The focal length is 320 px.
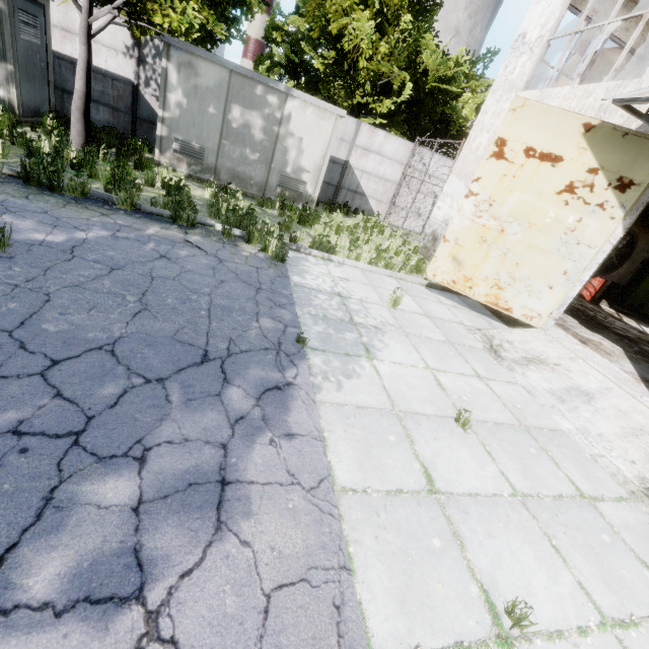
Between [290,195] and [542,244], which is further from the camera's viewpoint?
[290,195]

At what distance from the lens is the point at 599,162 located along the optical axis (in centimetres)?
603

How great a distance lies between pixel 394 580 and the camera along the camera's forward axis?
2.20 meters

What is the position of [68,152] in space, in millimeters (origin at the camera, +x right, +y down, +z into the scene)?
(-6140, -4122, 7781)

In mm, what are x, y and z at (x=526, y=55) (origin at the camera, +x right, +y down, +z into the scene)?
(5781, -7694, 9273)

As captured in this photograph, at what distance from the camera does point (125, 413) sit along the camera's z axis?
8.55 ft

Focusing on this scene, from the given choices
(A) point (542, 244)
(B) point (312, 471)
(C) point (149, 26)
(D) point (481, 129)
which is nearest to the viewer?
(B) point (312, 471)

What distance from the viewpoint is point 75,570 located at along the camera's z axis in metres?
1.72

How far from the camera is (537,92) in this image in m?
8.65

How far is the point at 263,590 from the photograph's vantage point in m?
1.91

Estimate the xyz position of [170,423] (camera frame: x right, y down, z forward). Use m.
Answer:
(-1.26, 0.81, 2.66)

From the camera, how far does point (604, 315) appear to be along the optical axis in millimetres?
11852

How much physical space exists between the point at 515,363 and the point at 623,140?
4415 millimetres

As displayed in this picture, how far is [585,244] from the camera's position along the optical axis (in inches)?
256

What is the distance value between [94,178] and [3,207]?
298 cm

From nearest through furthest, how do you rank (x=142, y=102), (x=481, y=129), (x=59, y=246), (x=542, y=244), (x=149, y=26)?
(x=59, y=246)
(x=542, y=244)
(x=149, y=26)
(x=481, y=129)
(x=142, y=102)

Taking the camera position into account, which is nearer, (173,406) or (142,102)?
(173,406)

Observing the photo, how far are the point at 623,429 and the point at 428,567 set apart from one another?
14.6 ft

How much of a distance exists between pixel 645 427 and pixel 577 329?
439 cm

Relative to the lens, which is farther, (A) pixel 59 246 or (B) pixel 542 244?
(B) pixel 542 244

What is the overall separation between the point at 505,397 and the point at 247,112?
10.7m

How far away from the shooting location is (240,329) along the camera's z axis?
417 cm

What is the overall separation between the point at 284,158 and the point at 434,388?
9.74 metres
